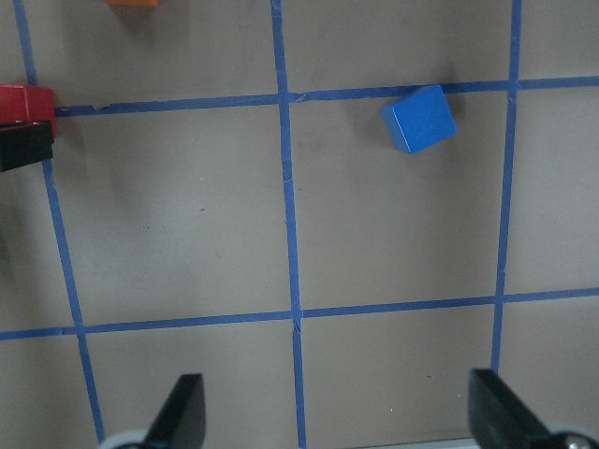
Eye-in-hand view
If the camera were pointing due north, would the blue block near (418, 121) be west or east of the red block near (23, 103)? east
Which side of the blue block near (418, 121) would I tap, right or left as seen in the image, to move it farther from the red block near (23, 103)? left
